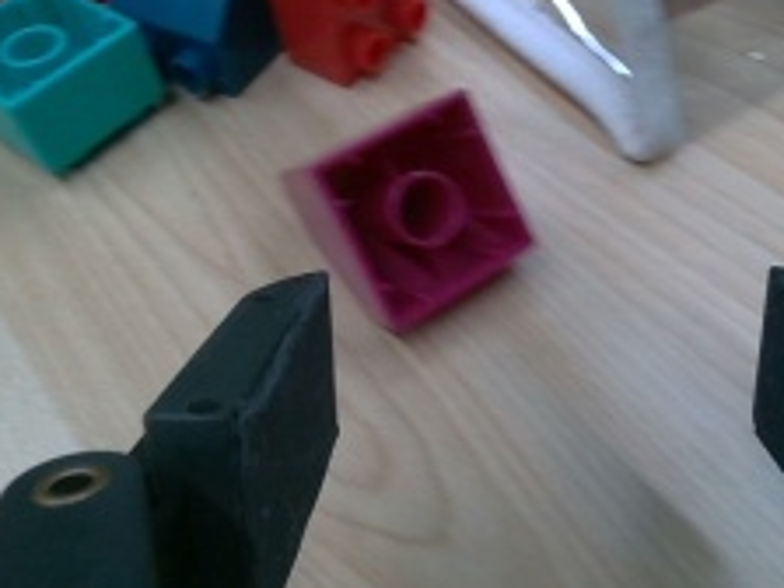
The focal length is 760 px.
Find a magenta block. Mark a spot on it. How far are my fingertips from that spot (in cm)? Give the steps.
Where the fingertips would meet: pixel (545, 314), depth ≈ 11.2 cm
Magenta block: pixel (407, 208), depth ≈ 13.8 cm
Forward = object depth − fingertip depth = 13.8 − 11.2 = 2.6 cm
Right of the fingertips ≈ -2.3 cm
Down from the fingertips ≈ -1.8 cm
Distance = √(forward² + right² + down²) = √(2.6² + (-2.3)² + (-1.8)²) = 3.9 cm
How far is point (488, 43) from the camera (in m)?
0.189
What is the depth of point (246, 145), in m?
0.170
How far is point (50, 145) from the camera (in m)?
0.156
